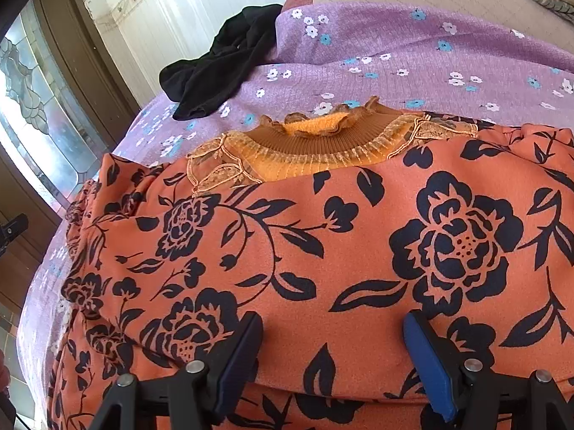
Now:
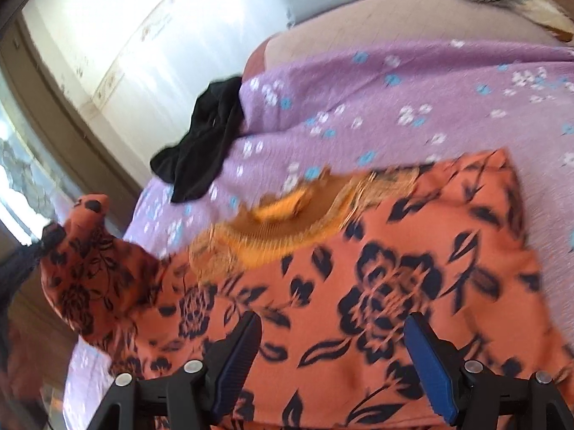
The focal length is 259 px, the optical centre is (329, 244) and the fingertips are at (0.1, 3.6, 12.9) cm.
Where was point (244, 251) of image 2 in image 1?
[263, 162]
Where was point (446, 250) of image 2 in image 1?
[527, 201]
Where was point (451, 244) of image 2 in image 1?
[531, 196]
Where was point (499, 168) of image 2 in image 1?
[567, 144]
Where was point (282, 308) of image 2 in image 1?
[312, 230]
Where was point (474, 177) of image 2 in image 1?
[544, 143]
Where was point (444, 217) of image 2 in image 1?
[523, 169]
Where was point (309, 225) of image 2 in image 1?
[352, 147]
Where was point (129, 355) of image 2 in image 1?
[89, 272]
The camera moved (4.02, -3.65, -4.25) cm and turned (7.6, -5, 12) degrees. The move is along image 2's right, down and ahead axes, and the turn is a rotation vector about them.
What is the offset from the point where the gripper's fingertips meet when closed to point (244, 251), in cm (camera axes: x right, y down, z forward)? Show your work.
Match in image 1: (263, 162)
Lens distortion: too large to triangulate
Depth ~ 26.1 cm
Right of the camera ~ -8.9 cm
Down from the camera ~ 0.7 cm
From the fingertips = (right, down, depth) - fingertips = (-8.9, 0.7, 26.1) - (0.1, 3.6, 12.9) = (-9.0, -2.9, 13.2) cm
Between the fingers? no
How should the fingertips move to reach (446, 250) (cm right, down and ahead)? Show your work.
Match in image 1: (527, 201)
Lens distortion: too large to triangulate
Depth ~ 14.8 cm
Right of the camera ~ 7.2 cm
Down from the camera ~ 0.3 cm
From the fingertips = (right, down, depth) - fingertips = (7.2, 0.3, 14.8) - (0.1, 3.6, 12.9) = (7.1, -3.3, 1.9) cm
Between the fingers? no
